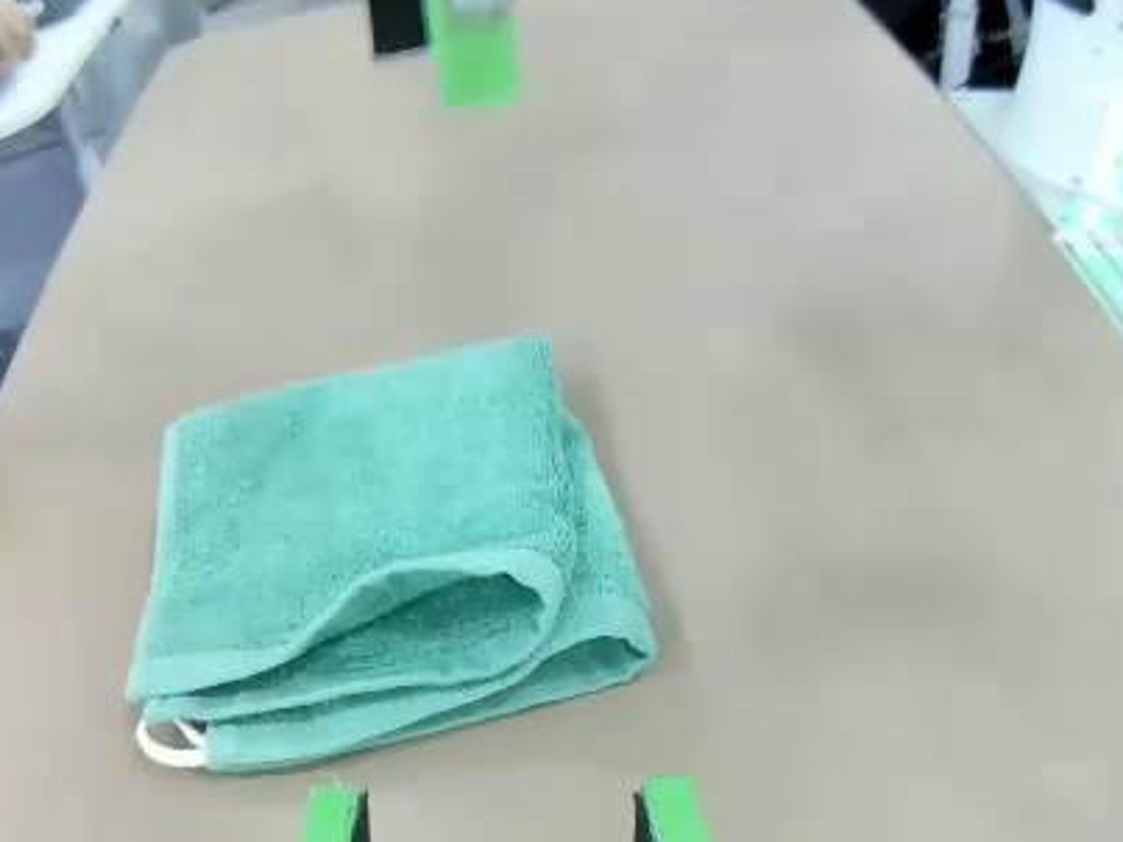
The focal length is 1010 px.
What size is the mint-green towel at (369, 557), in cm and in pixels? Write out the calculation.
Real span ~ 18.9 cm
Endpoints: (146, 609), (610, 502)
Apparent span = sqrt((610 - 146)**2 + (609 - 502)**2) = 476 px
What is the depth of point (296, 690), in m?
0.35
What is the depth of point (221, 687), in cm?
35.5
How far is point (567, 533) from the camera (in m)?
0.37
